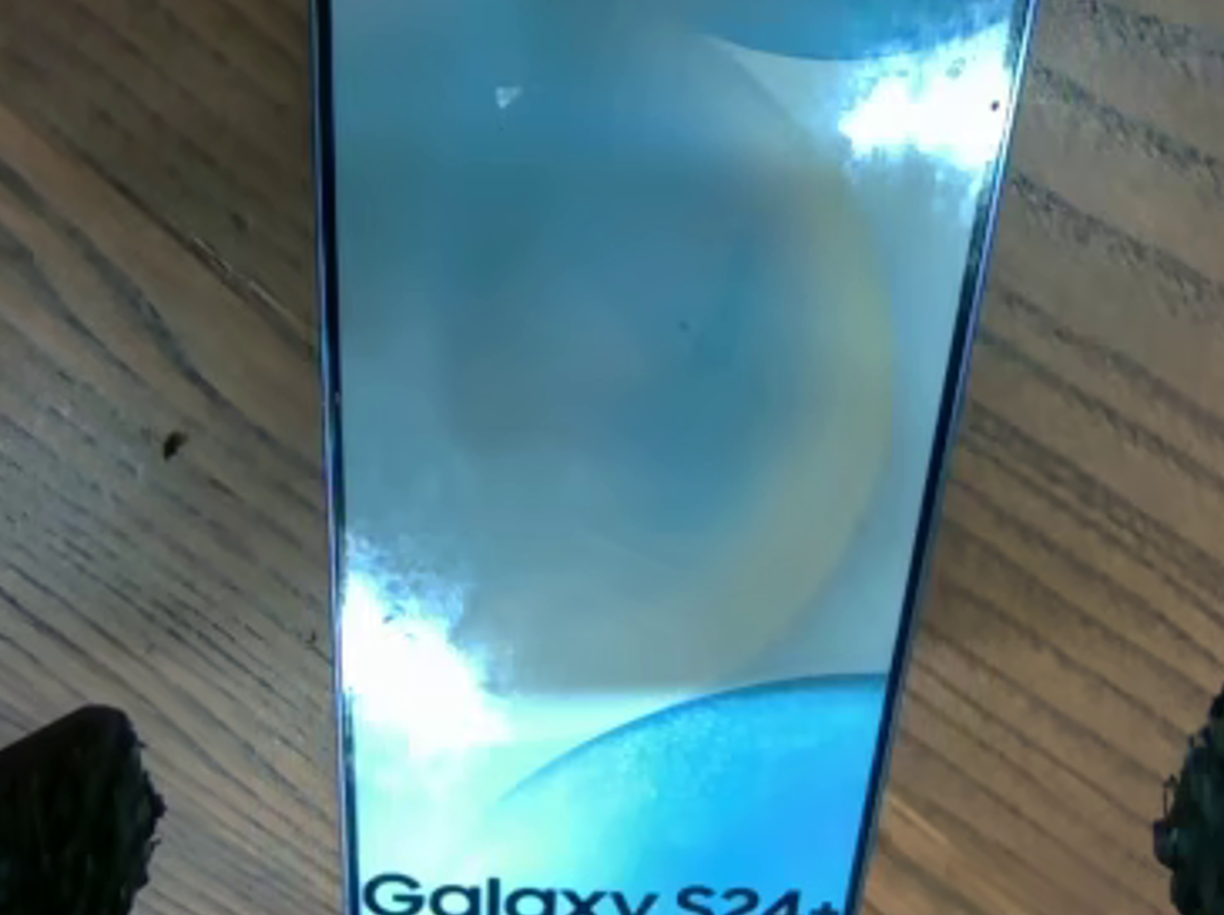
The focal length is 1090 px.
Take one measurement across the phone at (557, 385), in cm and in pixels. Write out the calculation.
Actual span ≈ 7.4 cm
Edges: (324, 367), (953, 418)
Apparent span = √((953 − 324)² + (418 − 367)²) = 631 px
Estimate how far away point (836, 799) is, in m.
0.152
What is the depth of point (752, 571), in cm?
13.7
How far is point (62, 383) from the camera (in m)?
0.135
